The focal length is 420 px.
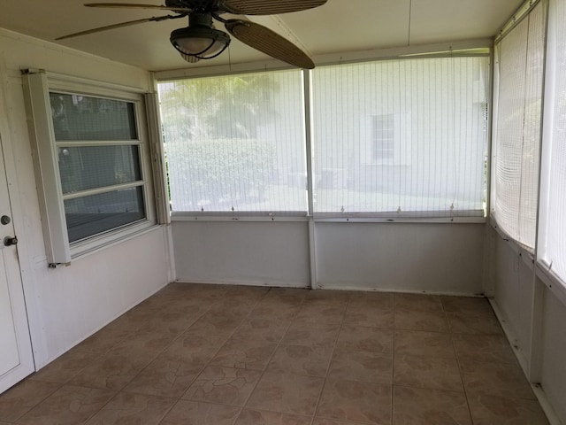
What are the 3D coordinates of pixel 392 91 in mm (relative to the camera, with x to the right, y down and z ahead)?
(969, -1071, 3717)

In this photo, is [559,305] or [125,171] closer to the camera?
[559,305]

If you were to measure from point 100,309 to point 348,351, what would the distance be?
2.07 metres

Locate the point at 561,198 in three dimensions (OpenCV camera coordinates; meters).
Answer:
(1.34, -0.07, 2.02)

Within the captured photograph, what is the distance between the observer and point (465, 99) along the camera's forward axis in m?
3.58

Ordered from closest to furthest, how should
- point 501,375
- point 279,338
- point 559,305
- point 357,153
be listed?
point 559,305
point 501,375
point 279,338
point 357,153

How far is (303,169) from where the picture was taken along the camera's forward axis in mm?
4047

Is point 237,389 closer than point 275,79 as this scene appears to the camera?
Yes

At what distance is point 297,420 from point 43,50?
9.72 feet

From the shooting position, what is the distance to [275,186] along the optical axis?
414cm

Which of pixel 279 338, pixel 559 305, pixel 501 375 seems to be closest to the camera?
pixel 559 305

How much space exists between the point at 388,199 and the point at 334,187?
52 cm

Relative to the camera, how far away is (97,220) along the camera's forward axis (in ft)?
11.6

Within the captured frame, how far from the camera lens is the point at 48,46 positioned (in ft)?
9.85

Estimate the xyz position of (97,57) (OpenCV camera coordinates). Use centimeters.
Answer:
(-153, -128, 347)

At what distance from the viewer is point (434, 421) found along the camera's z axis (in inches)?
86.4

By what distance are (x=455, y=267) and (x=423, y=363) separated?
1.38m

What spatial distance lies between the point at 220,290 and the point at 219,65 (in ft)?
7.32

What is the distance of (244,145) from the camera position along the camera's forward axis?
4129 millimetres

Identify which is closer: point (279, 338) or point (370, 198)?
point (279, 338)

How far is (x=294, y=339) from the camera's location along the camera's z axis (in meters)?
3.17

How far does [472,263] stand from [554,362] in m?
1.68

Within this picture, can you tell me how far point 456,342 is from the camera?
3000 mm
